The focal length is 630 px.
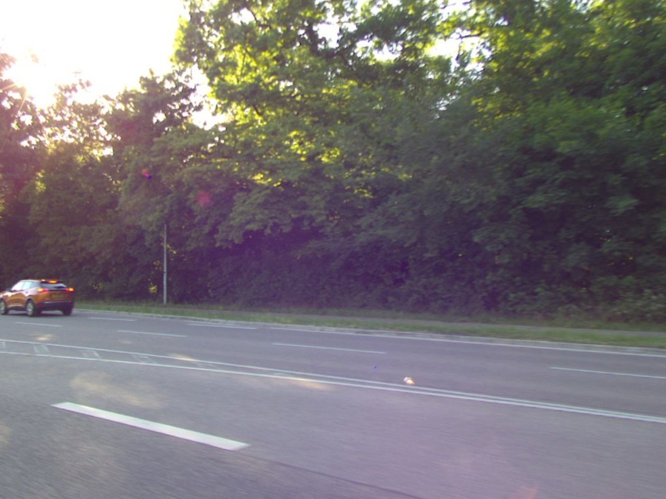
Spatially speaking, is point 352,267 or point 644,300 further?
point 352,267

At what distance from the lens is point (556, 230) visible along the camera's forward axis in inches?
792

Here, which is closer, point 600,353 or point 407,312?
point 600,353

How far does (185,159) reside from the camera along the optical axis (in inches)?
1090

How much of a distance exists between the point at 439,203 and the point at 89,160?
25.0 m

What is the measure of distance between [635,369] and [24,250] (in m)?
41.9

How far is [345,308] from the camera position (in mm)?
24991

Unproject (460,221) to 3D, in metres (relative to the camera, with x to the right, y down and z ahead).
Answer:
(4.41, -0.95, 22.77)

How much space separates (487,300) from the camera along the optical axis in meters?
21.5

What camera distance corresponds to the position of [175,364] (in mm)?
10820

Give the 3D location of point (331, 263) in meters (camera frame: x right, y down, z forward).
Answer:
(-0.11, 0.55, 25.80)

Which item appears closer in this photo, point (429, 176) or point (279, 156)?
point (429, 176)

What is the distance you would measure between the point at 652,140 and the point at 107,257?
1055 inches

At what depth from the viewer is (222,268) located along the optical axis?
30.7m

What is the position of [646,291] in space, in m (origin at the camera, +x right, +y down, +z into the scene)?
(8.80, 1.18, 18.93)

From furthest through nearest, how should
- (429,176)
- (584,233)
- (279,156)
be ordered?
(279,156), (429,176), (584,233)

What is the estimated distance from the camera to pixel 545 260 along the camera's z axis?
68.4 feet

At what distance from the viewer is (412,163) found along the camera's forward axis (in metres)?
22.3

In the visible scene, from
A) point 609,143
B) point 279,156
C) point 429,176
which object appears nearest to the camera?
point 609,143

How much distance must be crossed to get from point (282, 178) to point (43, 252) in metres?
24.8

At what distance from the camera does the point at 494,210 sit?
74.1 ft

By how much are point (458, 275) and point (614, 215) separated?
511 centimetres

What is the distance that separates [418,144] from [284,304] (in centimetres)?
934
